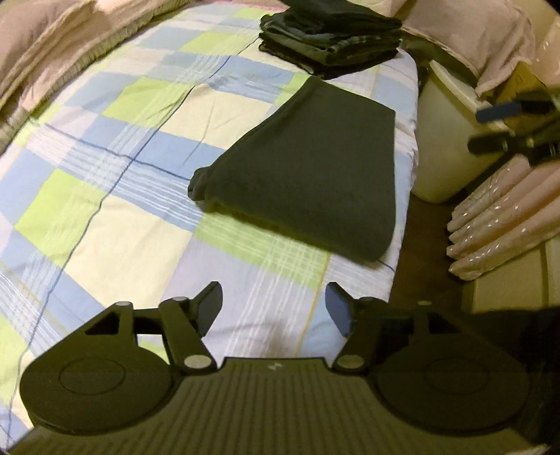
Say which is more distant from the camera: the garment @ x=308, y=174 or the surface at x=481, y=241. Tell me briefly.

The surface at x=481, y=241 is more distant.

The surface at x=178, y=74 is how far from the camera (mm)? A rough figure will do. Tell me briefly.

Roughly 451 mm.

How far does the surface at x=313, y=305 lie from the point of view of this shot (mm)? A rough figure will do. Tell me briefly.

Somewhere near 289 mm.

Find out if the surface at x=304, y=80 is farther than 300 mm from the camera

Yes.

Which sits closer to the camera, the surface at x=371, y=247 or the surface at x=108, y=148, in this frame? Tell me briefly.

The surface at x=371, y=247 sits closer.

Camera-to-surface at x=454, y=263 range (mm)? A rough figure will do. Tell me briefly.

I'd estimate 871 mm.

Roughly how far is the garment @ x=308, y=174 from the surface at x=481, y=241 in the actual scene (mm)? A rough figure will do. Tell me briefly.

Somewhere around 841 mm.

